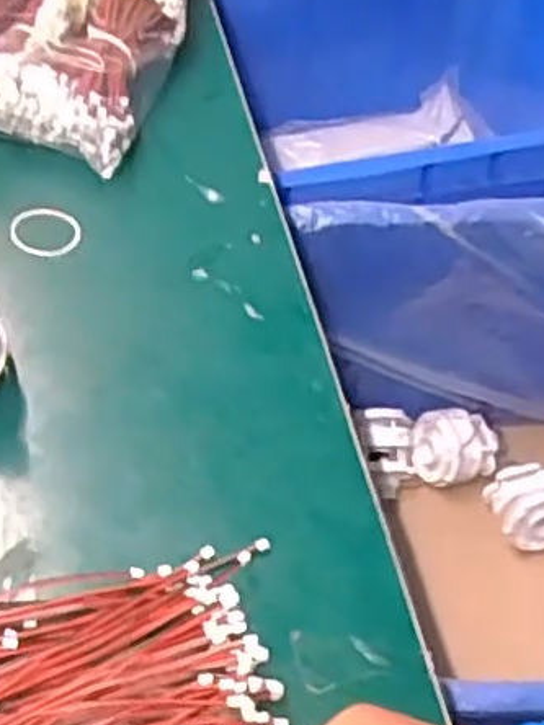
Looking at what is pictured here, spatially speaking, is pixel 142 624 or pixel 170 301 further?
pixel 170 301

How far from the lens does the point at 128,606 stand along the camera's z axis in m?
0.400

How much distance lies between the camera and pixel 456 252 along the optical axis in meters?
0.850

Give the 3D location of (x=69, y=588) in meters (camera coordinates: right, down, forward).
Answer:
(-0.084, 0.093, 0.416)

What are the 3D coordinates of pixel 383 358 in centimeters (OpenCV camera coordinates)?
(9.7, -0.3, 92.2)

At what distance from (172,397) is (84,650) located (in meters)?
0.149

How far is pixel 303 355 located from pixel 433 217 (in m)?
0.356

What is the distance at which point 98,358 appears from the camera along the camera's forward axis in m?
0.508

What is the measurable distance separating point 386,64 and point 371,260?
23.38 inches

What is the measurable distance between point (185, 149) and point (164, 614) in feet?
0.999

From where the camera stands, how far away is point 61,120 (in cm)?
58.1

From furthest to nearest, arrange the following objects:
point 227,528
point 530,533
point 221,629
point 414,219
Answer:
point 530,533, point 414,219, point 227,528, point 221,629

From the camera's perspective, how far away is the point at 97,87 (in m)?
0.579

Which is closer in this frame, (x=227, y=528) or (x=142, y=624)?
(x=142, y=624)

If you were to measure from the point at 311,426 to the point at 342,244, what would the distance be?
15.31 inches

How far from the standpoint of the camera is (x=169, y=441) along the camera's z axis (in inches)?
18.67

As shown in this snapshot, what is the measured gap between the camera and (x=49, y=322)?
0.518m

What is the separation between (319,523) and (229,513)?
3.9cm

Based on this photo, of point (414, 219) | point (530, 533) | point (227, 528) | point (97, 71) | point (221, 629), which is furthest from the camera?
point (530, 533)

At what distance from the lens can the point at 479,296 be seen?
887mm

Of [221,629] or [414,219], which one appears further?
[414,219]

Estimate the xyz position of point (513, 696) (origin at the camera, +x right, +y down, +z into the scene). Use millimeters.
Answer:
(138, 190, 580)

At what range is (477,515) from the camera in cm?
97.0
